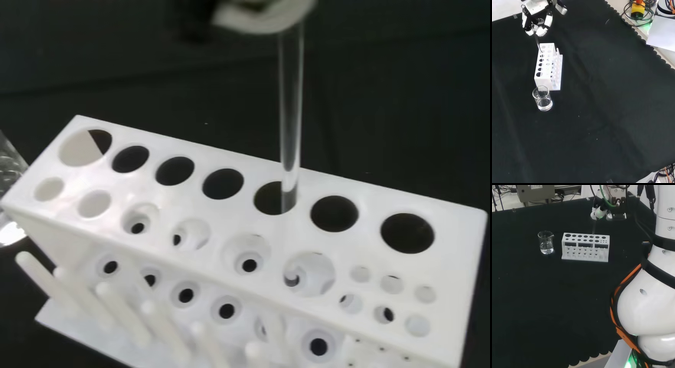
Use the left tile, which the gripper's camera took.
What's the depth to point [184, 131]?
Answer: That's 391 mm.
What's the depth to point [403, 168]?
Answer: That's 332 mm.
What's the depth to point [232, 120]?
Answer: That's 391 mm.
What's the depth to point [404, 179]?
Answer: That's 326 mm.
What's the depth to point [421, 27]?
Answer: That's 430 mm.
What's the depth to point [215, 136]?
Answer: That's 382 mm.
